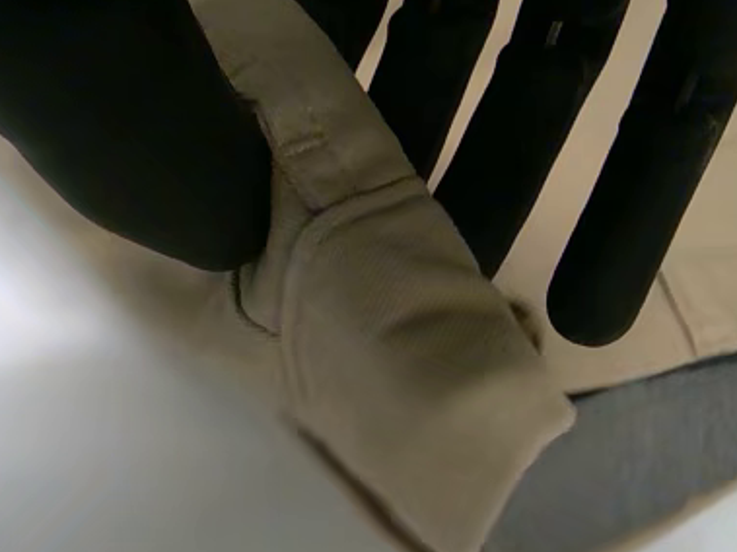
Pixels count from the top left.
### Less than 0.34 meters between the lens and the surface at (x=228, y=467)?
Yes

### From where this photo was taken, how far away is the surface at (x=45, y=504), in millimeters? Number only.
173

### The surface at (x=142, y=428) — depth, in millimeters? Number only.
188

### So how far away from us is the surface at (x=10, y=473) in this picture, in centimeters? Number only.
17.3

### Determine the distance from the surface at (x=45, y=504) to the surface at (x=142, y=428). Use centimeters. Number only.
2.8

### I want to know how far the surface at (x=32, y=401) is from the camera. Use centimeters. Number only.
18.2

